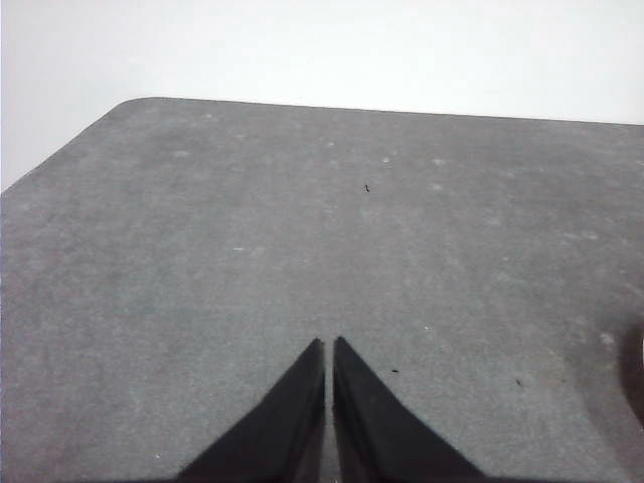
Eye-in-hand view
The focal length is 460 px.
### delta depth pixel (208, 204) vs pixel (387, 307) (cm)?
10.4 centimeters

### Let me know the depth of pixel (211, 158). (in cm)
51.4 centimeters

### Estimate depth: pixel (389, 338). (in cm)
29.4 centimeters

### From pixel (569, 212), how far is pixel (495, 398) (cm)?
27.2 centimeters

### Taking depth into account, what's the distance between pixel (179, 406) and pixel (387, 307) (cm)?
14.9 centimeters

### i need the depth for pixel (569, 212)
(in cm)
45.7 centimeters

